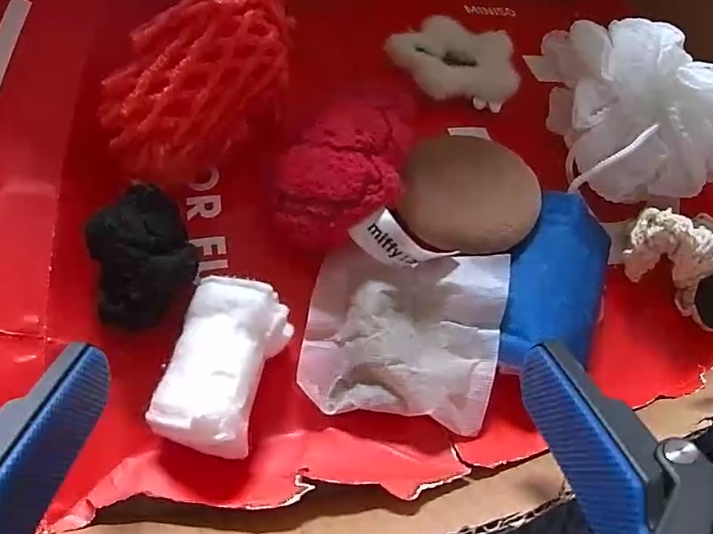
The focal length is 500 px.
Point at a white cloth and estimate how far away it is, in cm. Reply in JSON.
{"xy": [237, 322], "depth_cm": 12.6}
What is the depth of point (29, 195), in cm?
14.0
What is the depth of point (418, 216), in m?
0.152
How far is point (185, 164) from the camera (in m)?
0.153
